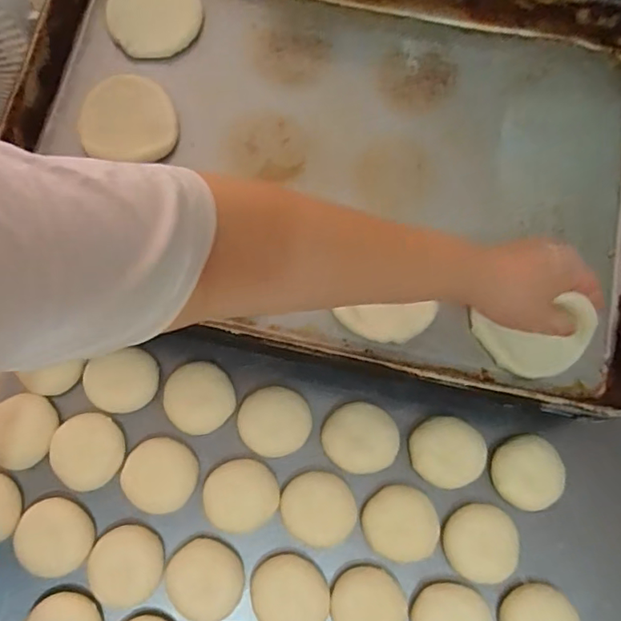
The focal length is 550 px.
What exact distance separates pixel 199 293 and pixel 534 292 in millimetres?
259

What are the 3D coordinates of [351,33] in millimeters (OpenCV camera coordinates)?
(41, -290, 611)

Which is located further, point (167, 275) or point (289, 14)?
point (289, 14)

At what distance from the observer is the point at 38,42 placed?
0.54m

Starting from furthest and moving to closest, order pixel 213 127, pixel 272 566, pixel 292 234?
pixel 213 127
pixel 272 566
pixel 292 234

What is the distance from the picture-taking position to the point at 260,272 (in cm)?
34.4

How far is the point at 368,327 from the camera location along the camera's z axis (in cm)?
50.6

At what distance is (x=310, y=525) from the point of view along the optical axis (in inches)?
19.11

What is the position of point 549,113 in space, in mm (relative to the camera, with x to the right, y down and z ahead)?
(250, -205, 621)

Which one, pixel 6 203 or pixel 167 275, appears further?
pixel 167 275

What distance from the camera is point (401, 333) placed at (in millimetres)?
505

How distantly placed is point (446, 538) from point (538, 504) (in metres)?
0.09

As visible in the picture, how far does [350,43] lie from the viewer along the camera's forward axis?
1.994 ft

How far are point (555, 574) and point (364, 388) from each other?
0.783 feet

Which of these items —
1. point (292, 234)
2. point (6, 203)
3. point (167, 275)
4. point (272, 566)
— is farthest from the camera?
point (272, 566)

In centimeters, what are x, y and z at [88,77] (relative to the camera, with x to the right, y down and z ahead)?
(-23.0, -23.9, 57.4)

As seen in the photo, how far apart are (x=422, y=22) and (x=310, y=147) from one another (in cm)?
18.9

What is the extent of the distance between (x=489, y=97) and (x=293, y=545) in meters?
0.50

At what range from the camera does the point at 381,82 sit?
0.59 metres

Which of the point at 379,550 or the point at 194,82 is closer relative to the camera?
the point at 379,550

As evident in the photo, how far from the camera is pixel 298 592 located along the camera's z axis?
45.7 centimetres

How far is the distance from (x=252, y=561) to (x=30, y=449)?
0.745 feet

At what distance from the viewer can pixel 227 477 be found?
0.49m
